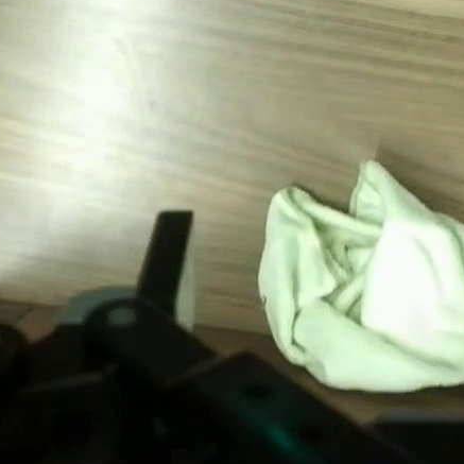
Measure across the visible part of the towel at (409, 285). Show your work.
Real size ≈ 12.1 cm
Edge pixels: (409, 192), (409, 390)
Size in pixels = 390 − 192 = 198 px
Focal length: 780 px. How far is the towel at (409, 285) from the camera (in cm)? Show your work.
Distance from the camera = focal length × real size ÷ size in pixels = 780 × 12.1 ÷ 198 = 47.7 cm
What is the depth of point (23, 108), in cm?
56.6
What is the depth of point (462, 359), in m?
0.487
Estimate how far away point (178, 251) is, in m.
0.137
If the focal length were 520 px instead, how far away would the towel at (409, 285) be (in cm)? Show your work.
Distance from the camera = focal length × real size ÷ size in pixels = 520 × 12.1 ÷ 198 = 31.8 cm
